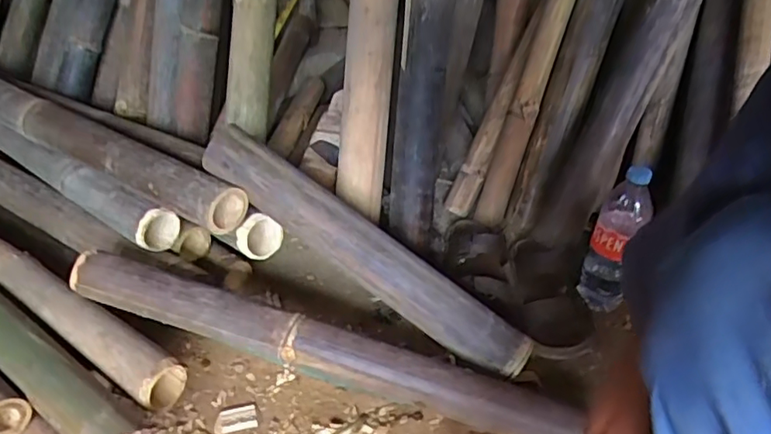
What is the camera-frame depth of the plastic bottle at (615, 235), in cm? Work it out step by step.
Edge pixels: (644, 165), (592, 310)
True size across the line of sight ≈ 22.8 cm
Size in the image = √((644 − 592)² + (310 − 165)²) = 154 px
Focal length ≈ 570 px
Distance from the camera = focal length × true size / size in the image = 570 × 22.8 / 154 = 84.4 cm
